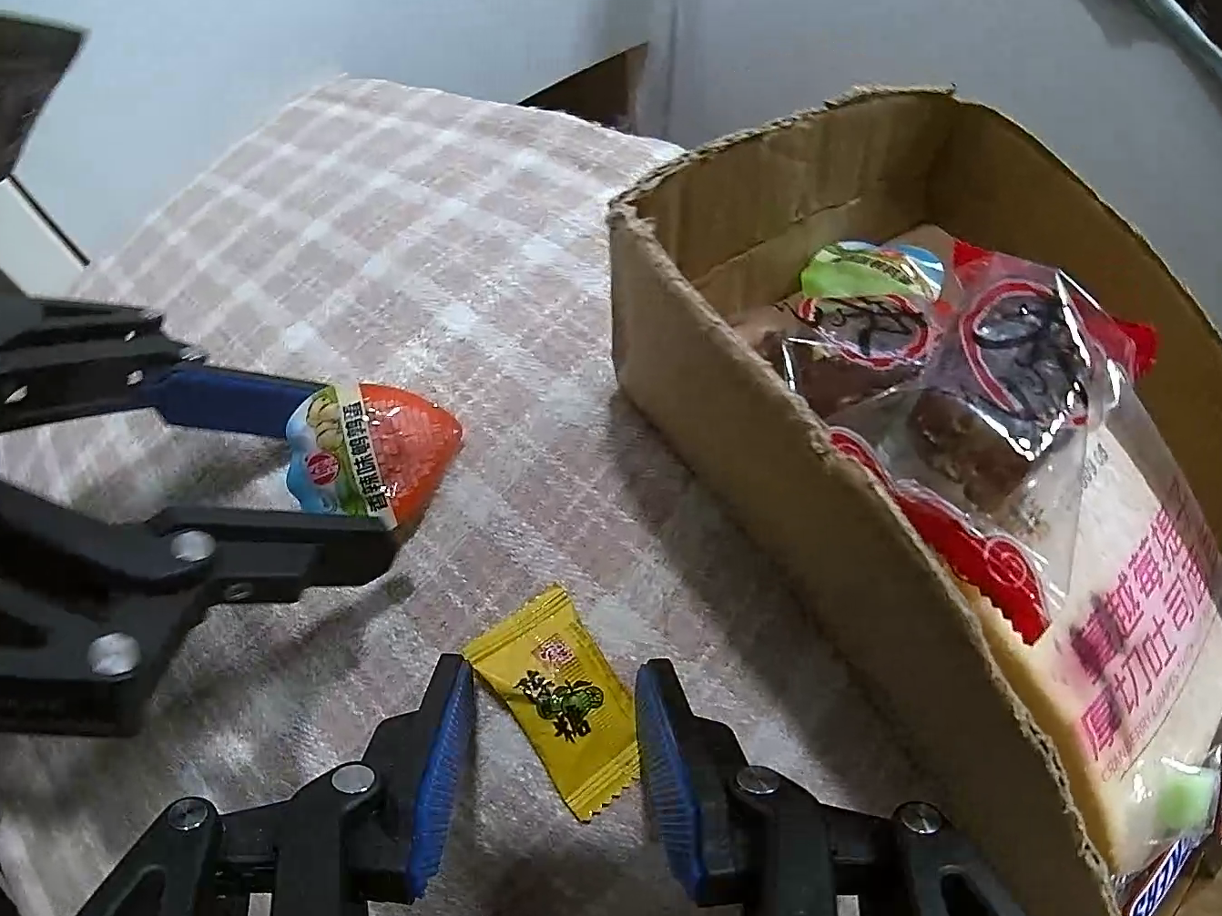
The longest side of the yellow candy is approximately 5 cm.
